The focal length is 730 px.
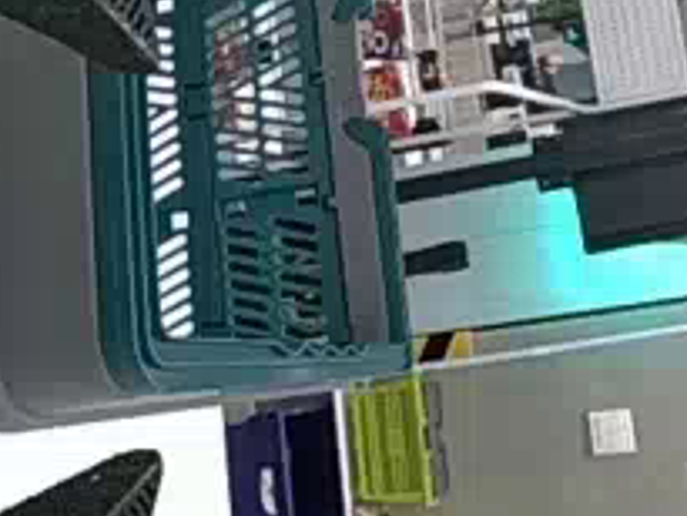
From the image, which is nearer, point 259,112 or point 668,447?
point 259,112

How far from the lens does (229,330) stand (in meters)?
0.535

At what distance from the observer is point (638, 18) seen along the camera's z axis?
1489 millimetres

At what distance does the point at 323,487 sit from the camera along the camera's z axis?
2.051 meters

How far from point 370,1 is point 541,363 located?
1761mm

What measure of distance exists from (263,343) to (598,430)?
6.397ft

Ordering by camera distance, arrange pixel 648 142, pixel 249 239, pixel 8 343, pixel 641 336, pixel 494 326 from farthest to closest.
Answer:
pixel 494 326 → pixel 641 336 → pixel 648 142 → pixel 249 239 → pixel 8 343

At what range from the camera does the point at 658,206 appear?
1431mm

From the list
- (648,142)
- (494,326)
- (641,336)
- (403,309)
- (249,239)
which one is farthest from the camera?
(494,326)

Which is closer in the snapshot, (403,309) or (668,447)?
(403,309)

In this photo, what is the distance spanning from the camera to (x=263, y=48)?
56.0cm

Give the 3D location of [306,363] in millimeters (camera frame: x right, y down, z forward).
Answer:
(-15, 47, 330)

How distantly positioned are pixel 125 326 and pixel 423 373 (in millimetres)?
2010

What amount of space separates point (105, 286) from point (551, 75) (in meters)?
7.234

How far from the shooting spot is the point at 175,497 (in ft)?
2.198

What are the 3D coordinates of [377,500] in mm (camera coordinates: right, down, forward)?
(96, 668, 2006)

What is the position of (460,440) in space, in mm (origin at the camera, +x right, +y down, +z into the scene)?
(358, 555, 2182)

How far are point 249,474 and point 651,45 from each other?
1.348m

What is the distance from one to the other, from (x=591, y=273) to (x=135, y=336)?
80.65 inches

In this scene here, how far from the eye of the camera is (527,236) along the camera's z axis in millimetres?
2179

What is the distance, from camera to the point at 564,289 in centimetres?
212.5

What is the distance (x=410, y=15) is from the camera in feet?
4.681

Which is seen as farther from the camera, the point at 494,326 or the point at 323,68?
the point at 494,326
